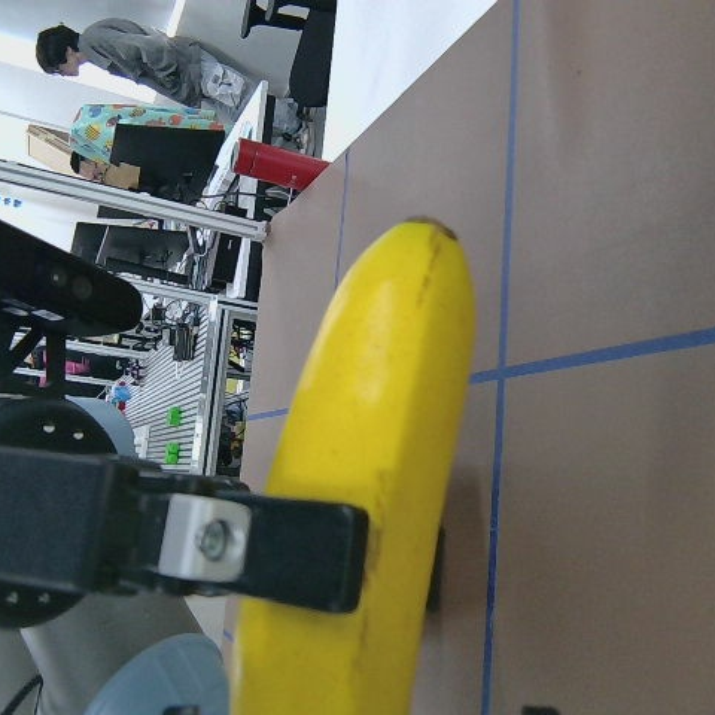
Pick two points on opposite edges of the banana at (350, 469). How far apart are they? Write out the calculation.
Physical size ≈ 3.9 cm
Opposite edges: (275, 456), (445, 487)
Size in pixels = √((445 − 275)² + (487 − 456)²) = 173 px
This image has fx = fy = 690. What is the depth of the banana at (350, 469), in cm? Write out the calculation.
Depth = focal length × physical size / size in pixels = 690 × 3.9 / 173 = 15.6 cm
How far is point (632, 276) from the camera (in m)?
0.494
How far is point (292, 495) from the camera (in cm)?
14.7
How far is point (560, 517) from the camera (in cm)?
52.5
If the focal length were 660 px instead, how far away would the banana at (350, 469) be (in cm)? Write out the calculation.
Depth = focal length × physical size / size in pixels = 660 × 3.9 / 173 = 14.9 cm
